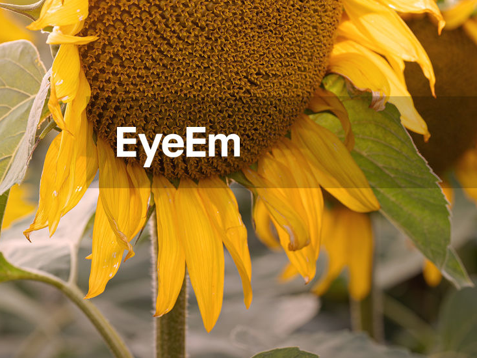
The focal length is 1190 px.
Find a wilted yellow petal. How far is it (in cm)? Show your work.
Location: (201, 252)
Endpoints: (184, 178), (212, 327)
Apparent span = sqrt((212 - 184)^2 + (327 - 178)^2) = 152 px
Physical span ≈ 7.6 cm
Distance from the camera = focal length * physical span / apparent span = 1190 * 7.6 / 152 = 59.5 cm
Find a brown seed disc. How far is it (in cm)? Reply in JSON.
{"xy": [217, 21], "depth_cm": 56.3}
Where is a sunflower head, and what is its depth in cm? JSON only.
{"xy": [224, 42], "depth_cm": 56.9}
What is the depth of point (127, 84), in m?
0.554
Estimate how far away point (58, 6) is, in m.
0.521
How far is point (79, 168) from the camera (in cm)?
56.5
